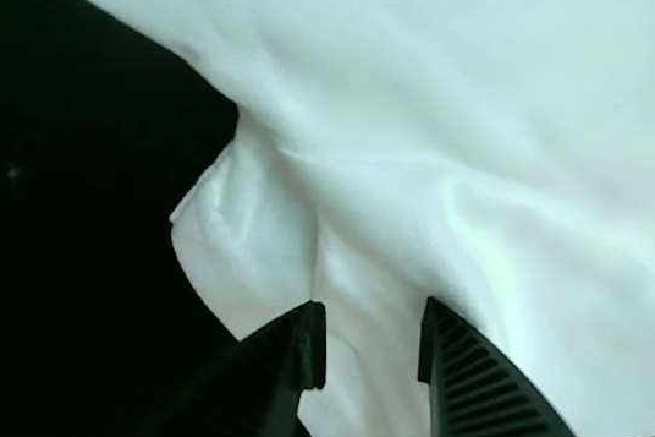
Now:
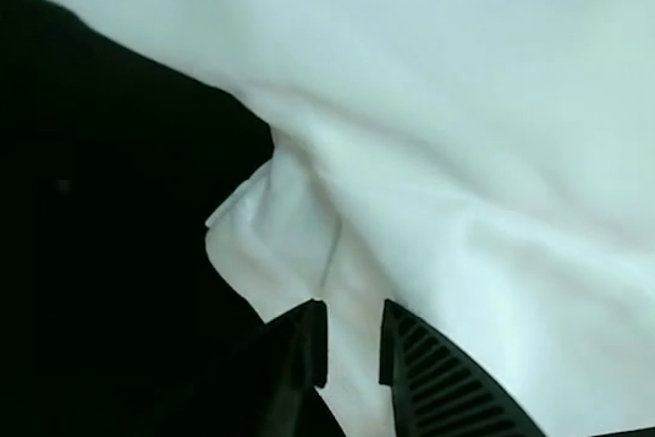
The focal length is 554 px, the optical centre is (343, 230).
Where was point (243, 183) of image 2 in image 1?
[208, 168]
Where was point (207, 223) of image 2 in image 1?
[171, 218]
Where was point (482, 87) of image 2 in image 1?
[451, 60]
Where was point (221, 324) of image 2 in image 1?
[188, 339]
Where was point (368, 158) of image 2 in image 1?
[339, 137]
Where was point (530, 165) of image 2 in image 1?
[506, 142]
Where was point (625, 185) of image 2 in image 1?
[602, 161]
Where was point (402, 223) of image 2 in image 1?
[378, 205]
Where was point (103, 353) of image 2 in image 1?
[57, 379]
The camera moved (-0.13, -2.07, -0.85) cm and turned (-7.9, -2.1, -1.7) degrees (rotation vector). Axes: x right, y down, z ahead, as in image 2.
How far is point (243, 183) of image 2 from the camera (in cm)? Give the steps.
Match in image 1: (208, 168)
Lens distortion: small
Corrected for the turn = (208, 168) rotated by (7.9, 2.1, 1.7) degrees = (229, 86)
Parallax in y = 86 - 183 = -97 px
Pixels from centre = 86 - 230 = -144 px
Depth = (focal length * move down - pixels from centre * move ahead) / parallax = (554 * (-2.07) - (-144) * (-0.85)) / (-97) = (-1146.78 - 122.4) / (-97) = -1269.18 / (-97) = 13.1 cm
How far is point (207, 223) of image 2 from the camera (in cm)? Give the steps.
Match in image 1: (171, 218)
Lens distortion: small
Corrected for the turn = (171, 218) rotated by (7.9, 2.1, 1.7) degrees = (193, 137)
Parallax in y = 137 - 223 = -86 px
Pixels from centre = 137 - 230 = -93 px
Depth = (focal length * move down - pixels from centre * move ahead) / parallax = (554 * (-2.07) - (-93) * (-0.85)) / (-86) = (-1146.78 - 79.05) / (-86) = -1225.83 / (-86) = 14.3 cm
